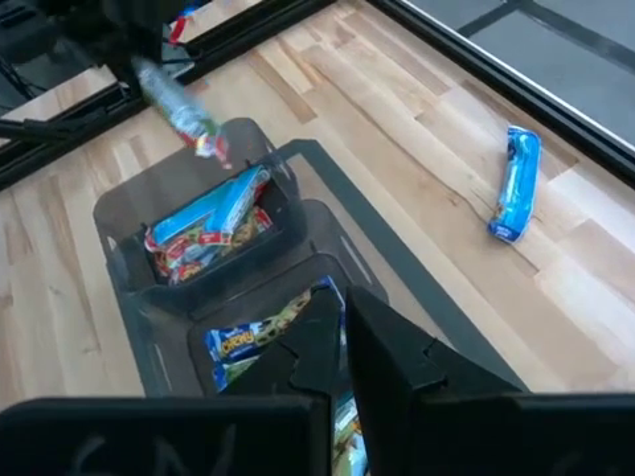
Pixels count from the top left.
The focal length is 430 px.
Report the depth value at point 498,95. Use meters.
0.512 m.
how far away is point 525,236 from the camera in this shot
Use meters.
0.415 m.
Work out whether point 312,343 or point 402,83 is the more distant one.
Point 402,83.
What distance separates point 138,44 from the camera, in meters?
0.341 m.
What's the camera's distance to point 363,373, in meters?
0.088 m.
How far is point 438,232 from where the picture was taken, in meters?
0.438 m.
